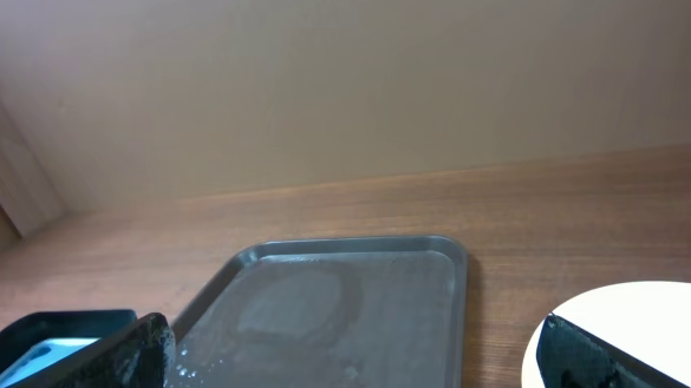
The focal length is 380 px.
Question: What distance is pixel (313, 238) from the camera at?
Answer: 49.4 cm.

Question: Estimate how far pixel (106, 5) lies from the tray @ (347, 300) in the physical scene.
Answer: 65.0 cm.

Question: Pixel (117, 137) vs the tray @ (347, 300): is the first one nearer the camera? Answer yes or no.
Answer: No.

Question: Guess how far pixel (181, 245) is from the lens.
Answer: 61.3 cm.

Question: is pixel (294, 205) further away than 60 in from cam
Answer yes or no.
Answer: No.

